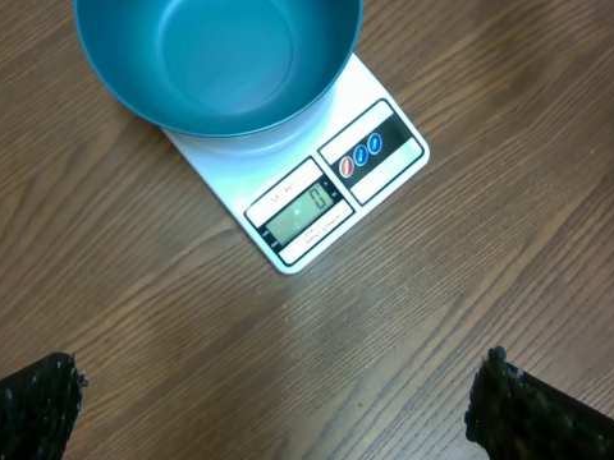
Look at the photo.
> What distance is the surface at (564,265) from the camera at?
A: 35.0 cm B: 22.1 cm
A
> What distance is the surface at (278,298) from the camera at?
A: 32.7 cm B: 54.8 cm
A
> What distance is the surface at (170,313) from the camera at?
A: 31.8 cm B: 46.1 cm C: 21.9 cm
A
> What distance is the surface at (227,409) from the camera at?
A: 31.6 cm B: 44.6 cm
A
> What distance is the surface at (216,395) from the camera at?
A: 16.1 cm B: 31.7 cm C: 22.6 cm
B
